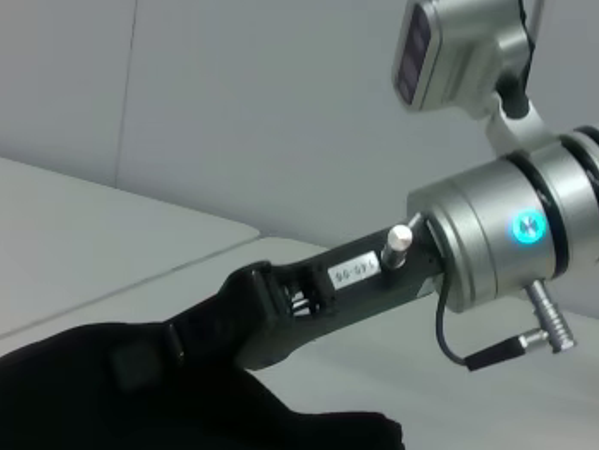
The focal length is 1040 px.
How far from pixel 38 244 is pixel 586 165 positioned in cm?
47.9

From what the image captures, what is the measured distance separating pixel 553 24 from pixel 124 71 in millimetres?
400

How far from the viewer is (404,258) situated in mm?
458

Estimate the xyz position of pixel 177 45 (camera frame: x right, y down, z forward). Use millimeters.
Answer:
(-113, -167, 967)

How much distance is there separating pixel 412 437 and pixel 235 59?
1.531 ft

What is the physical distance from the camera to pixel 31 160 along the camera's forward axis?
3.461 feet

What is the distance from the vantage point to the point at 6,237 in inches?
31.75

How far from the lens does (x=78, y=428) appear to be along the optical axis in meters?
0.41

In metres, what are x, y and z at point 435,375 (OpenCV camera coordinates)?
(0.087, 0.097, 0.683)

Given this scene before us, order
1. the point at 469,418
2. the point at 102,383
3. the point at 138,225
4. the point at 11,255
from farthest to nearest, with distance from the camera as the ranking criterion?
the point at 138,225
the point at 11,255
the point at 469,418
the point at 102,383

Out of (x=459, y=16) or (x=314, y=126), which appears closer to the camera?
(x=459, y=16)

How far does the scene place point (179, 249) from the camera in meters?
0.86

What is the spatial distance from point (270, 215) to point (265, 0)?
0.639 ft

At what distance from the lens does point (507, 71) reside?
47.5 centimetres

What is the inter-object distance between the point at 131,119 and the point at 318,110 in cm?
19.4

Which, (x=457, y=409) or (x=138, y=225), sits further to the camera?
(x=138, y=225)

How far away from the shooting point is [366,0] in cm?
89.0

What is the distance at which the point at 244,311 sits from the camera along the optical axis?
44.4 cm

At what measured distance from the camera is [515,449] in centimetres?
59.2

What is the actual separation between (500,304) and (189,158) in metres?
0.32

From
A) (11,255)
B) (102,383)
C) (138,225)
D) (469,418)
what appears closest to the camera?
(102,383)

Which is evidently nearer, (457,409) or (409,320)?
(457,409)

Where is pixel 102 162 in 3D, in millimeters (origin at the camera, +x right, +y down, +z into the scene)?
(-195, -62, 1023)
